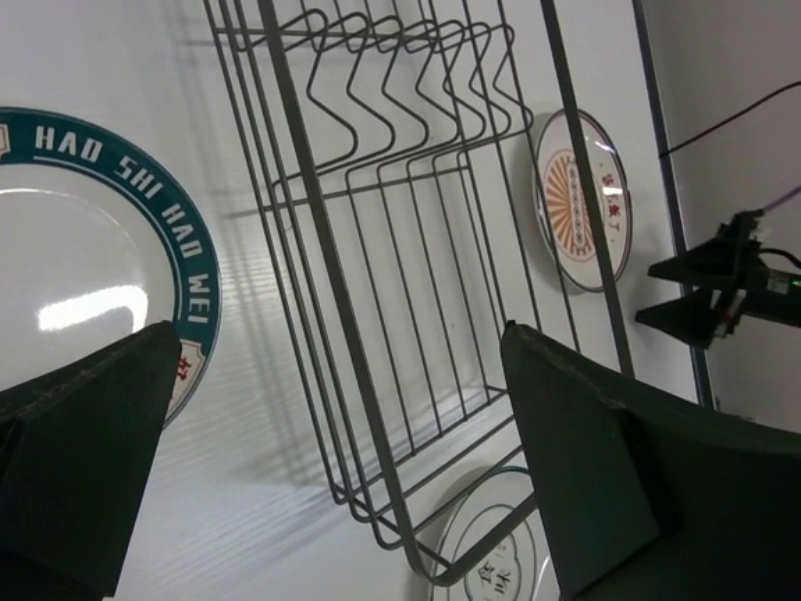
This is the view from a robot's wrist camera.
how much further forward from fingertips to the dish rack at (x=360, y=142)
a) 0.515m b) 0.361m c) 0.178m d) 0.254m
d
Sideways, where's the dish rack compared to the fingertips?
Right by 0.009m
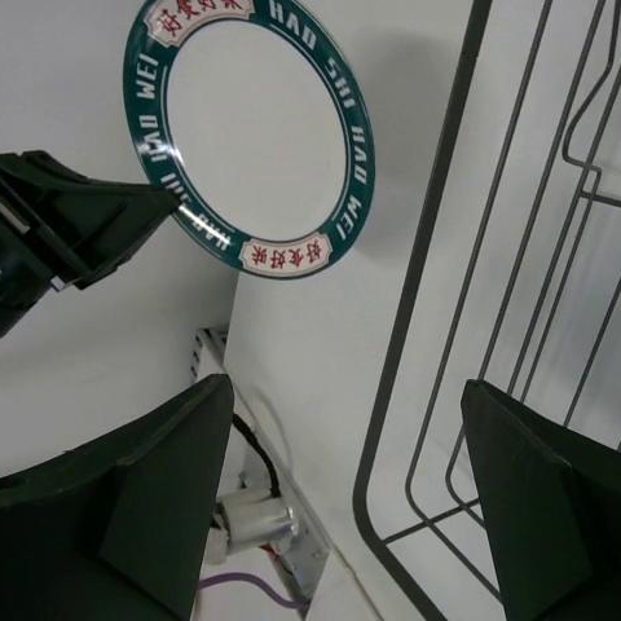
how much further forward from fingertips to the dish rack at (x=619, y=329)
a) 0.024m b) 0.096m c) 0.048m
b
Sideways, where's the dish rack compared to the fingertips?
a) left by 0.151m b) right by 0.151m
b
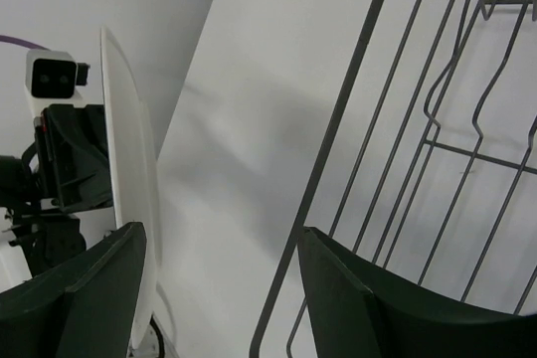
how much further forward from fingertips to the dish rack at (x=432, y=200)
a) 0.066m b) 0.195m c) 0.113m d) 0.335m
c
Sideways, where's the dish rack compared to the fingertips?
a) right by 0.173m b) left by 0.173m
a
